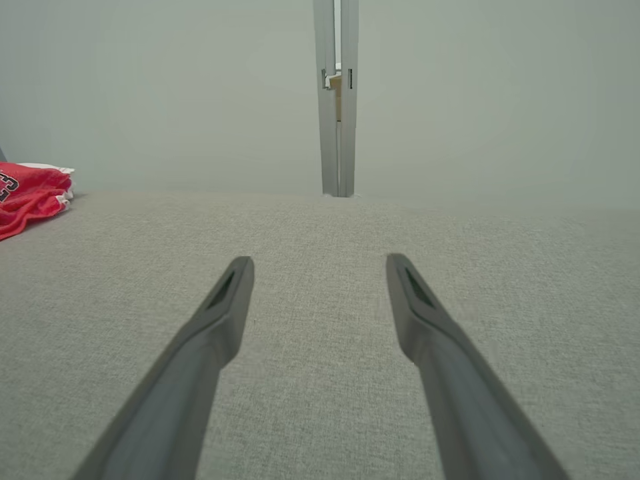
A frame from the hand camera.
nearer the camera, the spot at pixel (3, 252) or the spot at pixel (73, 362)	the spot at pixel (73, 362)
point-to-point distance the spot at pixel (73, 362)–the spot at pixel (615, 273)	44.6cm
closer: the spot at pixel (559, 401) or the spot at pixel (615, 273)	the spot at pixel (559, 401)
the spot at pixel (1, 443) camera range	18.3cm
